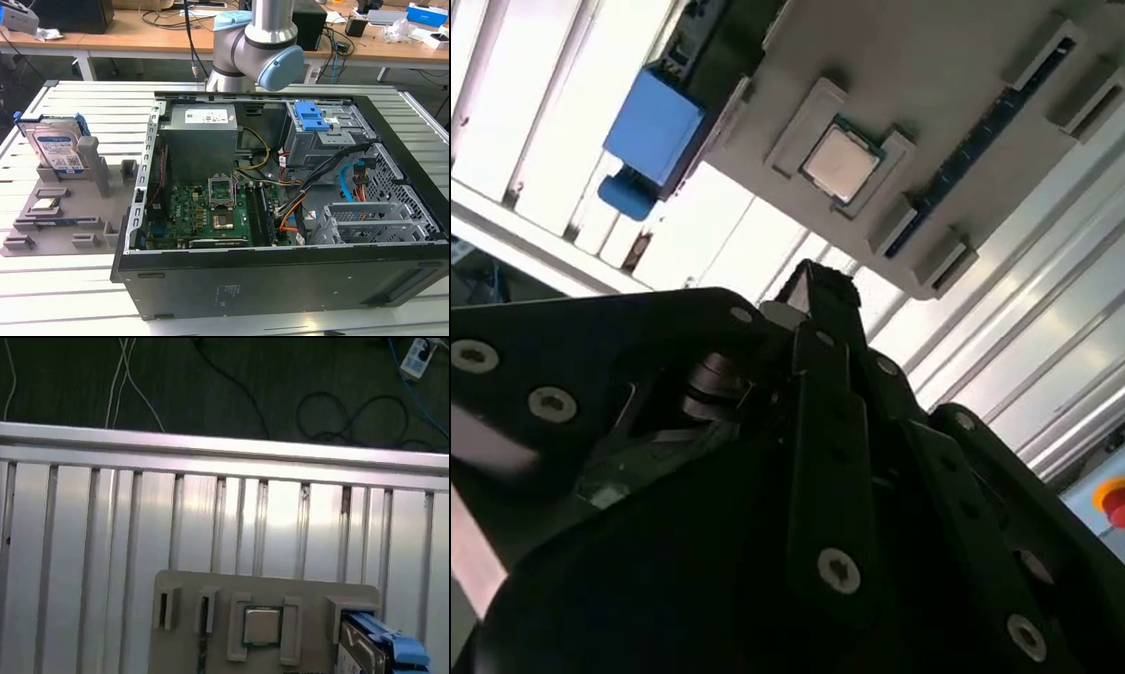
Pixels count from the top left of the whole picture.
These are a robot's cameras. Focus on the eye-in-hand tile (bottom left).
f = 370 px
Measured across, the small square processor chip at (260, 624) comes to 31 mm.
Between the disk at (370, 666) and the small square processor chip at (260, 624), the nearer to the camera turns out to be the disk.
